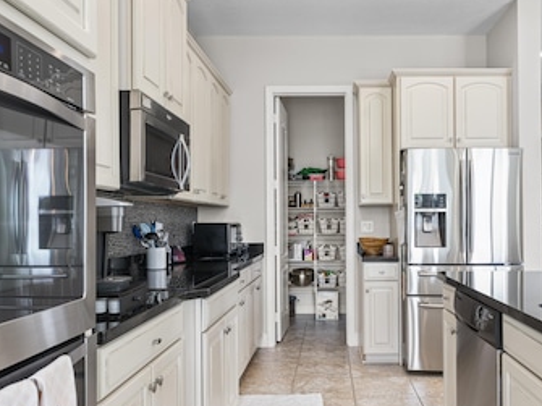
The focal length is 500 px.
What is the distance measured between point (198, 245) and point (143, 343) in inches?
97.7

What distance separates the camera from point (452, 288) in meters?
2.52

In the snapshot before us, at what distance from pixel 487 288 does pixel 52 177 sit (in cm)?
168

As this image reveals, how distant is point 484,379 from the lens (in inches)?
76.6

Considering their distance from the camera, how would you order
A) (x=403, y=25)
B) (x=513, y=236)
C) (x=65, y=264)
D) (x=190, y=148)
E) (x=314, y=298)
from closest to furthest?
(x=65, y=264) < (x=190, y=148) < (x=513, y=236) < (x=403, y=25) < (x=314, y=298)

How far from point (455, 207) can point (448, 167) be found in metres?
0.32

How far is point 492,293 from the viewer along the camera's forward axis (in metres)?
1.89

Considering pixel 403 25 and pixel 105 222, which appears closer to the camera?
pixel 105 222

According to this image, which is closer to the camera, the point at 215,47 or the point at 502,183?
the point at 502,183

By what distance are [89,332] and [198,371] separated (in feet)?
3.30

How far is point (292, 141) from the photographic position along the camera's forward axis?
250 inches

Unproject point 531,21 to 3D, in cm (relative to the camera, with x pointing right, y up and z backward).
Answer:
(208, 145, -382)

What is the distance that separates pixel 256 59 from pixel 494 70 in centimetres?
216

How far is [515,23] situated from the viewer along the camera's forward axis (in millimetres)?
3871

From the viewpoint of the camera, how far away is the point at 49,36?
124 cm

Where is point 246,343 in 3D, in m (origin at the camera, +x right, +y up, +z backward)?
(-0.16, -1.02, -3.69)

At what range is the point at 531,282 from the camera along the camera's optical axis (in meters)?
2.17

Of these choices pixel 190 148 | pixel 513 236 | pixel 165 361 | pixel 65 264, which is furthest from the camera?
pixel 513 236

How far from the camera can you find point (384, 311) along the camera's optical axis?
4186mm

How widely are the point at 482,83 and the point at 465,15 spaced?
0.64m

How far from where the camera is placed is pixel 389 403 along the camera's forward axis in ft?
10.5

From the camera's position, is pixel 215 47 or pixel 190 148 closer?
pixel 190 148

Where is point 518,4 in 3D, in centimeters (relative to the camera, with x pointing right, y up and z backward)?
(198, 159, -383)
